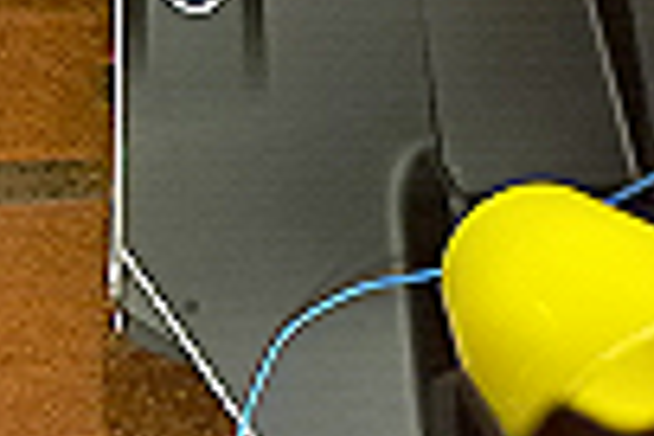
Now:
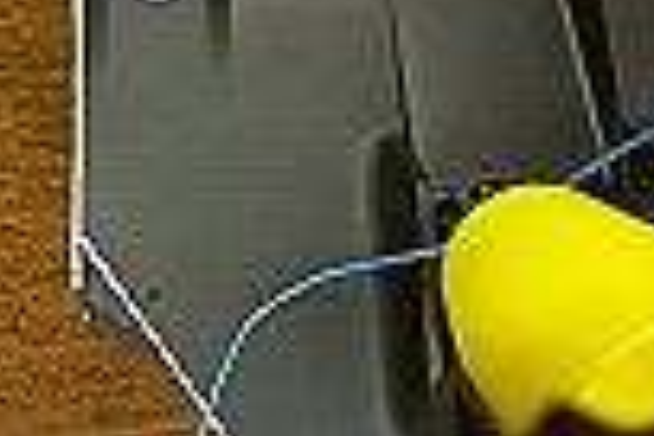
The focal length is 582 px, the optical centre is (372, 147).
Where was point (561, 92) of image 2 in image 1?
[592, 106]
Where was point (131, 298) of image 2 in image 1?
[169, 310]
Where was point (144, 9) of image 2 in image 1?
[182, 22]
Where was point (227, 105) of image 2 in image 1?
[263, 118]
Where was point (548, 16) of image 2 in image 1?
[580, 29]
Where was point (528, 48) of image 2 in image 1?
[559, 61]
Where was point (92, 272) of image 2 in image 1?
[131, 281]
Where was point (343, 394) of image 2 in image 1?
[376, 407]
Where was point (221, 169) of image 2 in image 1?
[257, 182]
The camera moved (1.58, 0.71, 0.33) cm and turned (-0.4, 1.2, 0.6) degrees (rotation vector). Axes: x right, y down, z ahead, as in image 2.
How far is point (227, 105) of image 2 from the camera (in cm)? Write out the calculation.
Same point in image 1: (263, 118)
Lens distortion: small
Without the rotation = (263, 118) rotated by (0.4, -1.2, -0.6) degrees = (250, 115)
Parallax in x = 250 - 227 = 23 px
Pixels from centre = 250 - 372 = -122 px
Depth = (focal length * move right - pixels from centre * move ahead) / parallax = (582 * 1.58 - (-122) * 0.33) / 23 = (919.56 - (-40.26)) / 23 = 959.82 / 23 = 41.7 cm
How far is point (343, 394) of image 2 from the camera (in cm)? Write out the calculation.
Same point in image 1: (376, 407)
Lens distortion: small
Without the rotation = (376, 407) rotated by (0.4, -1.2, -0.6) degrees = (367, 402)
Parallax in x = 367 - 343 = 24 px
Pixels from centre = 367 - 372 = -5 px
Depth = (focal length * move right - pixels from centre * move ahead) / parallax = (582 * 1.58 - (-5) * 0.33) / 24 = (919.56 - (-1.65)) / 24 = 921.21 / 24 = 38.4 cm
